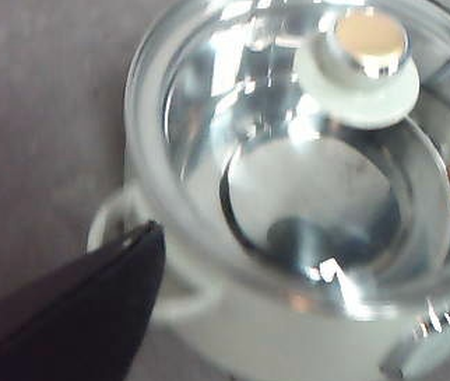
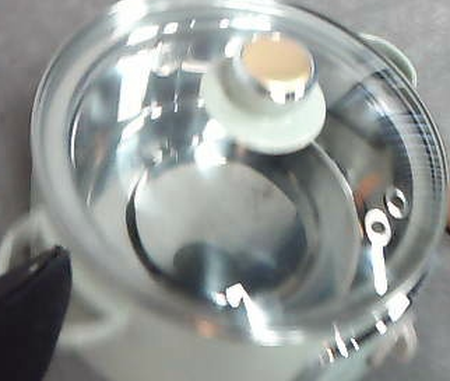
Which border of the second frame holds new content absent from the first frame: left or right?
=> right
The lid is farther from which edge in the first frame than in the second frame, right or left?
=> left
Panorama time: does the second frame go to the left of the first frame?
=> no
